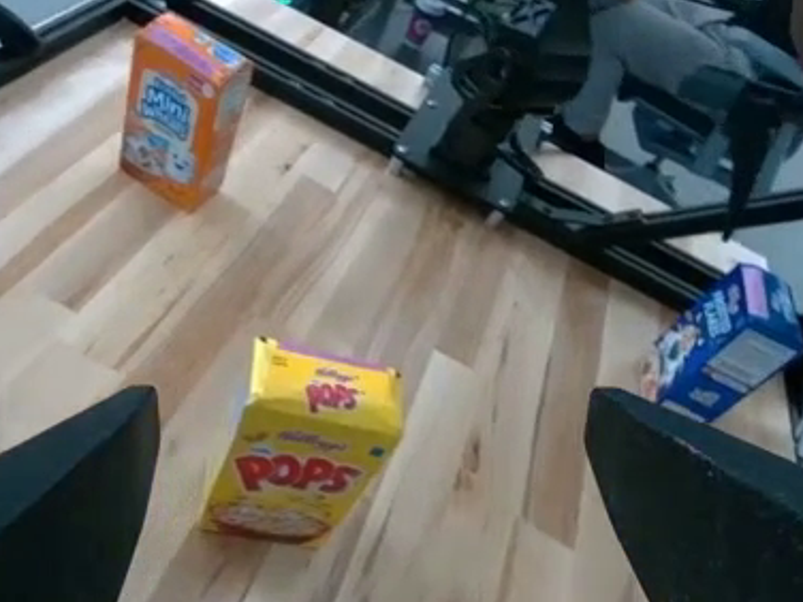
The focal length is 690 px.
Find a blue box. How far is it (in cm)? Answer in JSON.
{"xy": [729, 344], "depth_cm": 48.2}
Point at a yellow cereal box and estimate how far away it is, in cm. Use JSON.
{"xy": [317, 440], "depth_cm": 31.6}
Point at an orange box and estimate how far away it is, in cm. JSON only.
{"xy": [189, 77], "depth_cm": 46.4}
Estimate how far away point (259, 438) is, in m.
0.316
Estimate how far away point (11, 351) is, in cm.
41.5
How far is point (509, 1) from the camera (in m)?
0.568
